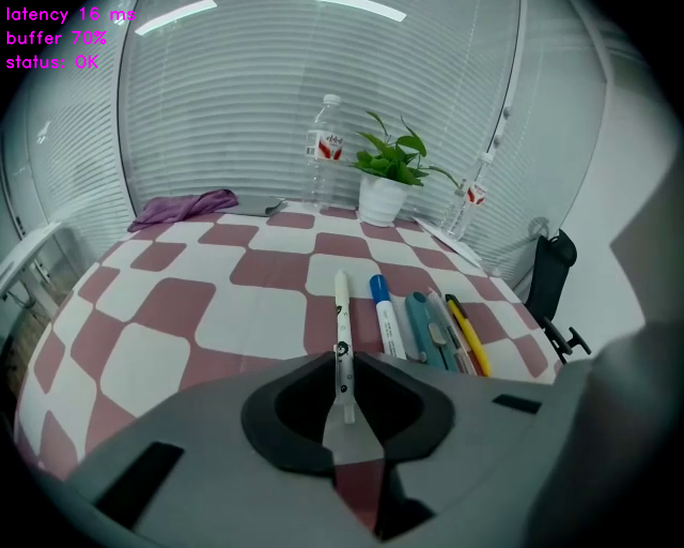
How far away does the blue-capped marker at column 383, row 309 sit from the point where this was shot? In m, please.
Around 0.144 m.
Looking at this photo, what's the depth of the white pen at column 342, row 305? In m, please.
I'd estimate 0.143 m.
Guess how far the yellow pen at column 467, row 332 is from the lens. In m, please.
That's 0.147 m.
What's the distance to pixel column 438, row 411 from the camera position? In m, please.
It's roughly 0.040 m from the lens.
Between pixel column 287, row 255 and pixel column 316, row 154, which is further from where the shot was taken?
That's pixel column 316, row 154.
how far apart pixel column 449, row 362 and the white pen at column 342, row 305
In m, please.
roughly 0.106 m
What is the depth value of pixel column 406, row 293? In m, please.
I'd estimate 0.187 m.
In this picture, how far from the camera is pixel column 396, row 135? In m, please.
Maybe 0.319 m.
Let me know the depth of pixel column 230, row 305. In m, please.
Around 0.130 m.
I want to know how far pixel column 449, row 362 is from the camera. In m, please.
Approximately 0.111 m.
